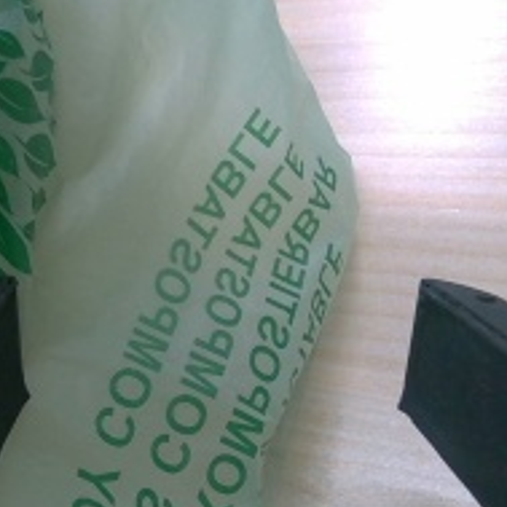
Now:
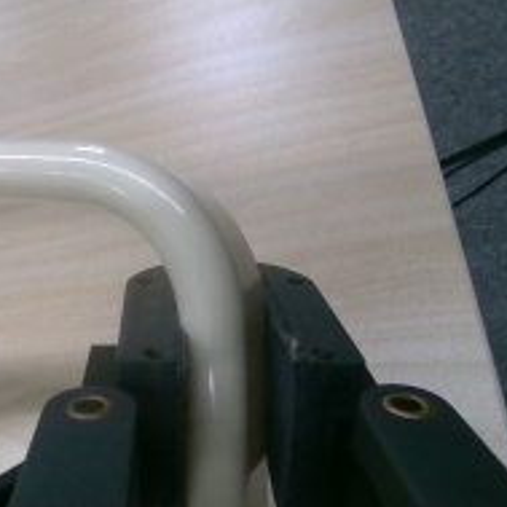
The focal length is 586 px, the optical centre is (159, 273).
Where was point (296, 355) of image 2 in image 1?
on the gripper
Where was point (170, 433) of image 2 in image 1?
on the gripper
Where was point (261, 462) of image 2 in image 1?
on the gripper
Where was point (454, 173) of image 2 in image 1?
out of view
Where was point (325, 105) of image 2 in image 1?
out of view
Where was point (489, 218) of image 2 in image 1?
out of view
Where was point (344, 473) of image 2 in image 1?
on the gripper
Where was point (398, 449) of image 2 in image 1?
on the gripper
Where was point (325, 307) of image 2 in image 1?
on the gripper
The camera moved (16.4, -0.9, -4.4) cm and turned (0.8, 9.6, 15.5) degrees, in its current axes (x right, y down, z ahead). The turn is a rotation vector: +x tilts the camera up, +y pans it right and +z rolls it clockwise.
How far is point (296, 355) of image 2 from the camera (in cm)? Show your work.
Match in image 1: it moves with the camera, so can't triangulate
Estimated depth ≈ 7.3 cm
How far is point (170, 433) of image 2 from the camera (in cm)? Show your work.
Match in image 1: it moves with the camera, so can't triangulate
Estimated depth ≈ 7.5 cm
